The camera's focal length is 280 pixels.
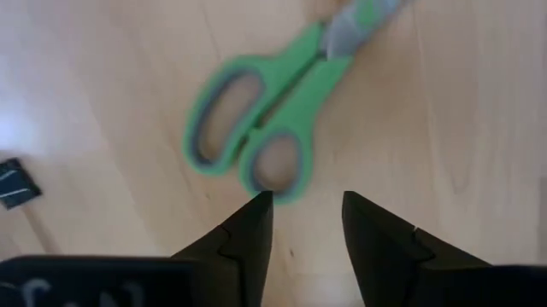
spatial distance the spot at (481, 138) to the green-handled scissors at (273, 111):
0.103 m
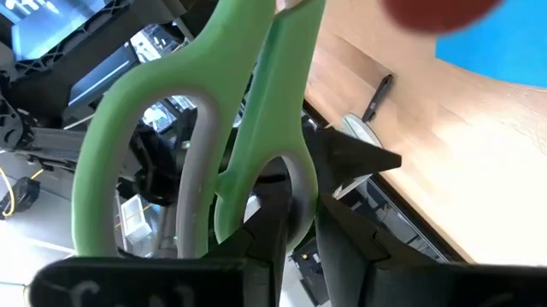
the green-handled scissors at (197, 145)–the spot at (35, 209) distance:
3.676 m
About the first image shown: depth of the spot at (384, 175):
0.148 m
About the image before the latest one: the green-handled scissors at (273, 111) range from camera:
0.147 m
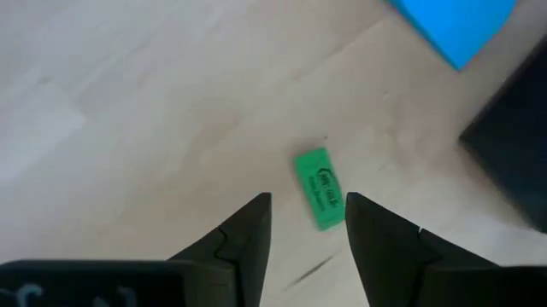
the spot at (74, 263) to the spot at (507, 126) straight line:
0.244 m
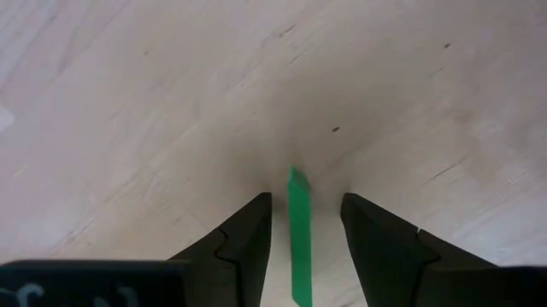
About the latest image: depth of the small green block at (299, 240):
0.108 m
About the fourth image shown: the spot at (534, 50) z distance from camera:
0.094 m
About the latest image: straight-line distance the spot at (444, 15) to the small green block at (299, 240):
0.095 m
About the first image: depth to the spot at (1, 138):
0.191 m
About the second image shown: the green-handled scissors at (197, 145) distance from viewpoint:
0.090 m
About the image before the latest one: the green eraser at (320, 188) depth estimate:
0.160 m
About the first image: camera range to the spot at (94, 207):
0.196 m
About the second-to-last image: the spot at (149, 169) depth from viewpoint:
0.143 m
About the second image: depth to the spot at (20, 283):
2.281 m
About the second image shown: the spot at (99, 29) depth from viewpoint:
0.382 m
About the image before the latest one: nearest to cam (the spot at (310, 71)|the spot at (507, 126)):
the spot at (310, 71)
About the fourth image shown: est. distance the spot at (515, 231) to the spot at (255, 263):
0.103 m
